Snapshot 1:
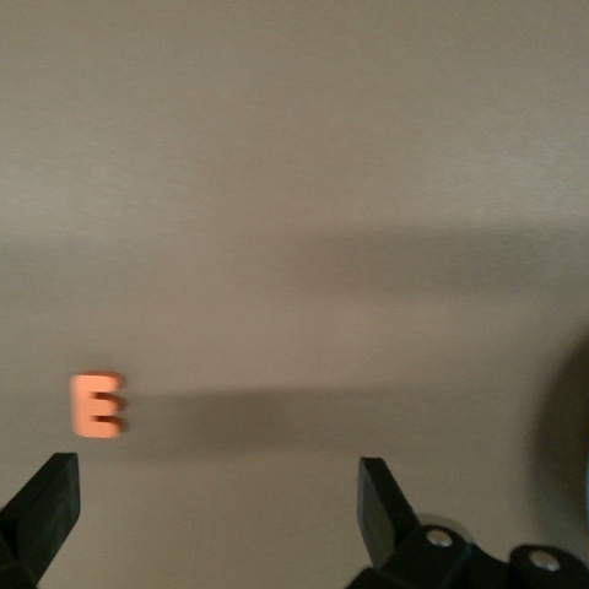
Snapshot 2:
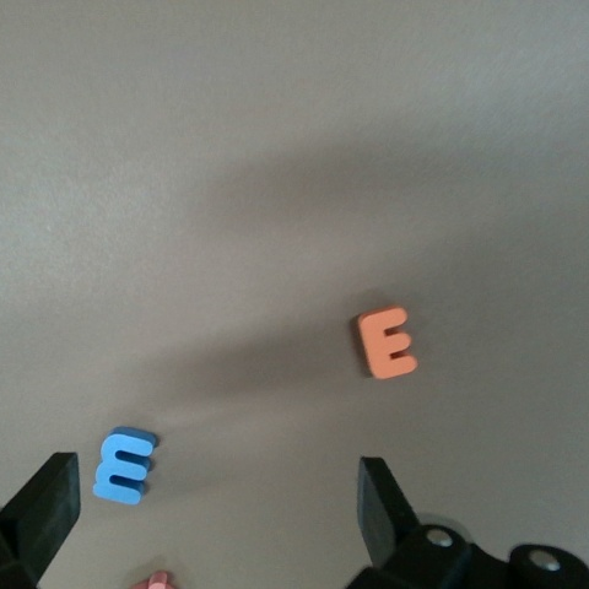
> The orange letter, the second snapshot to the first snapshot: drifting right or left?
left
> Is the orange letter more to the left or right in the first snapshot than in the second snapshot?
left
